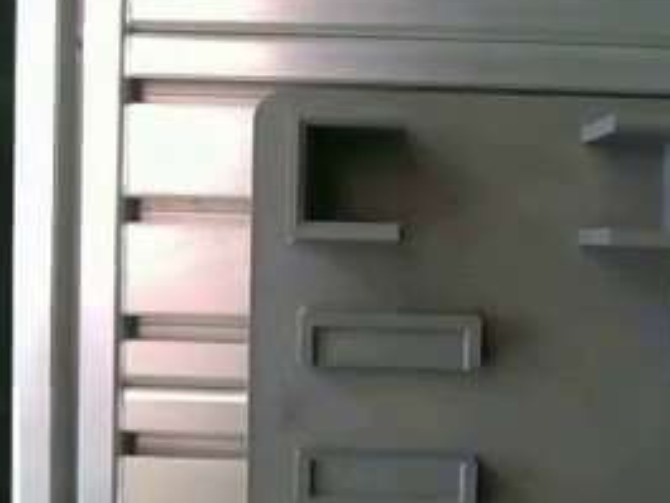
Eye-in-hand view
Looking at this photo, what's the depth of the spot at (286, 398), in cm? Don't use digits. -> thirty-three centimetres
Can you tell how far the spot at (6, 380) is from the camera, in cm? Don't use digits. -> one hundred twenty centimetres
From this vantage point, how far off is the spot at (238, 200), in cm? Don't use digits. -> thirty-four centimetres
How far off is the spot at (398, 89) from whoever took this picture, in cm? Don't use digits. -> thirty-four centimetres
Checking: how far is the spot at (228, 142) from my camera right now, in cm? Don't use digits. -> thirty-four centimetres
